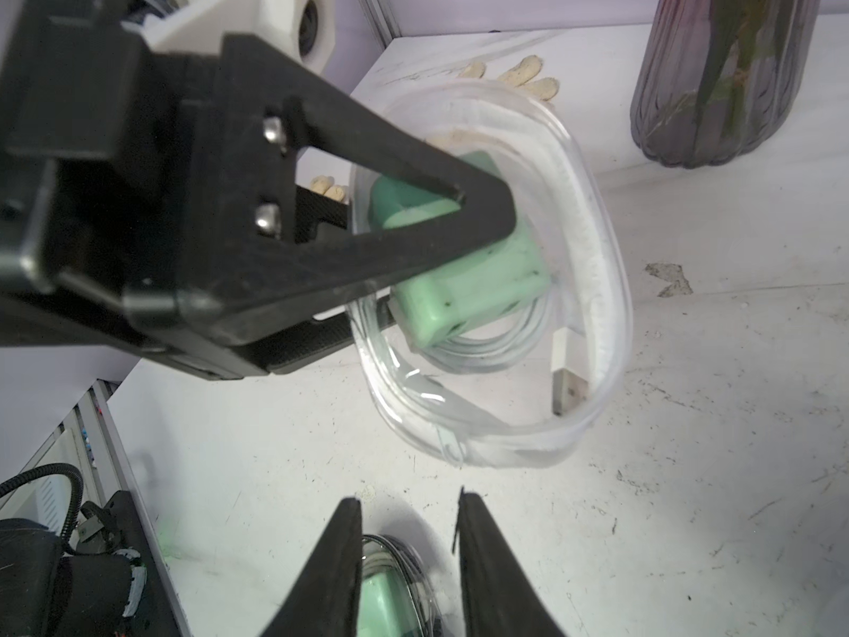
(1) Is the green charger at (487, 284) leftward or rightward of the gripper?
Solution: Right.
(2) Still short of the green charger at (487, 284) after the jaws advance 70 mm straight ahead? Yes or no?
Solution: No.
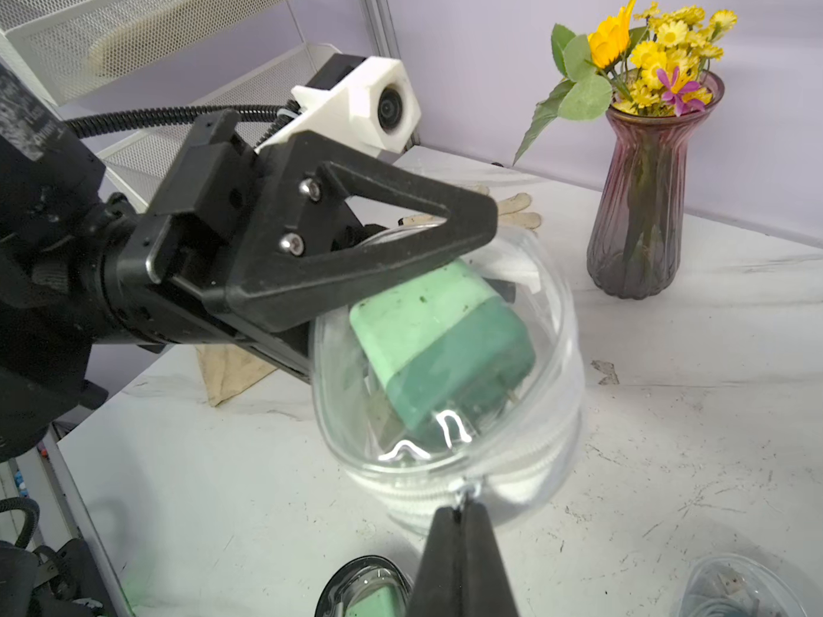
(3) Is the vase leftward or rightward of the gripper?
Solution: Right.
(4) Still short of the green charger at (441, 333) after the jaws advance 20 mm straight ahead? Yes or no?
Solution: Yes.
